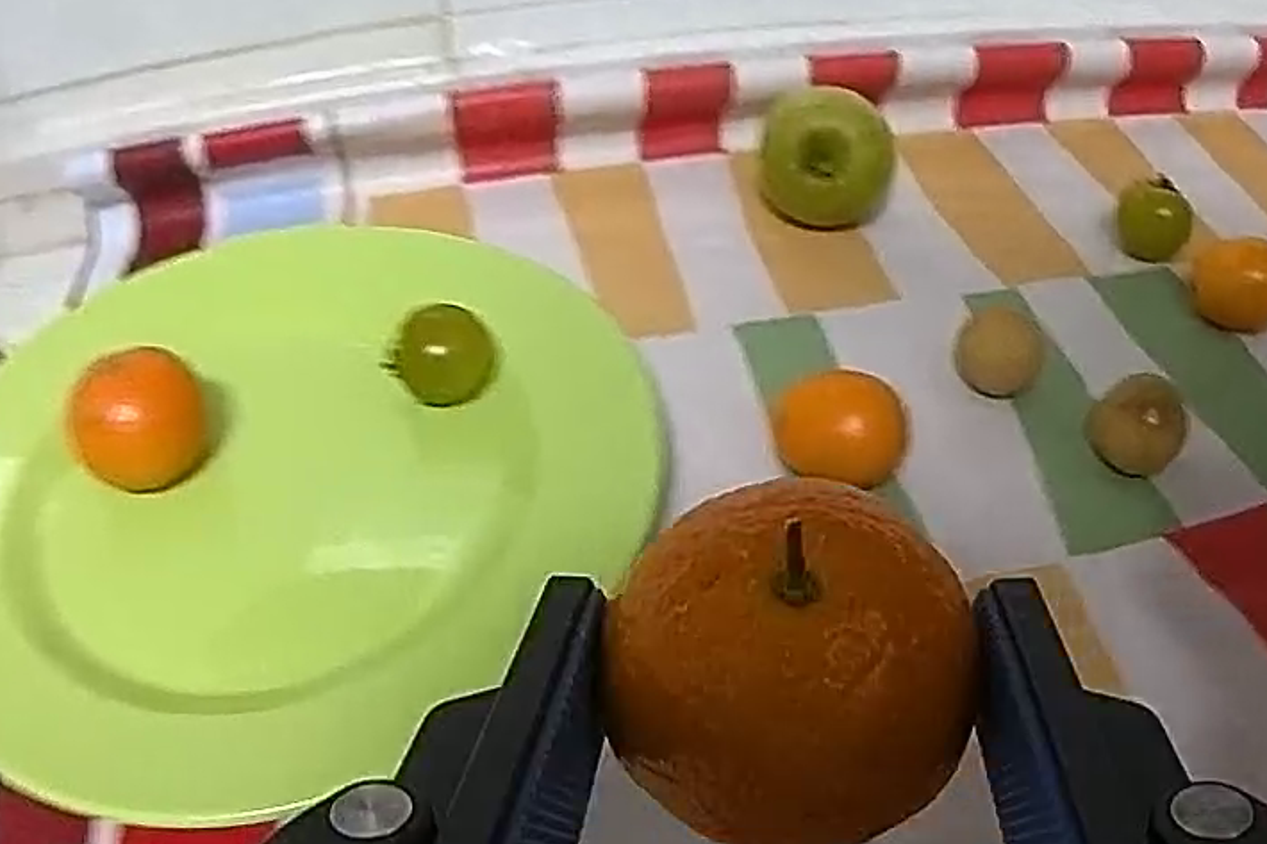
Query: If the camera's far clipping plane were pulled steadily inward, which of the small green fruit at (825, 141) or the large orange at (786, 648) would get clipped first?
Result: the small green fruit
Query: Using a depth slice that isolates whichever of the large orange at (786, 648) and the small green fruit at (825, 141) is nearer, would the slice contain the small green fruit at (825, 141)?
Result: no
